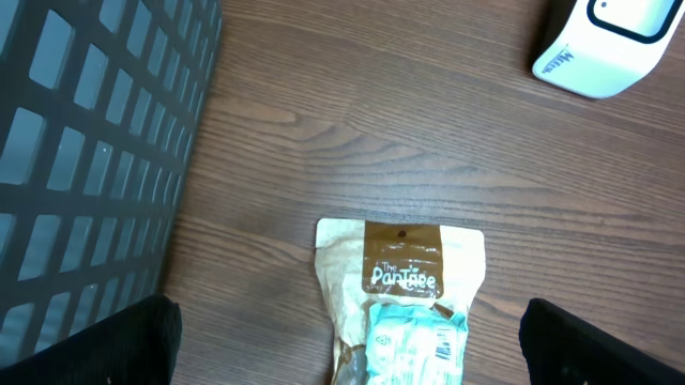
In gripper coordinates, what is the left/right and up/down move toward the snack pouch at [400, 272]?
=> It's 4.9 cm to the right and 11.8 cm down in the gripper's frame.
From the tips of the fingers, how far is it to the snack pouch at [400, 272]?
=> Around 20.9 cm to the snack pouch at [400, 272].
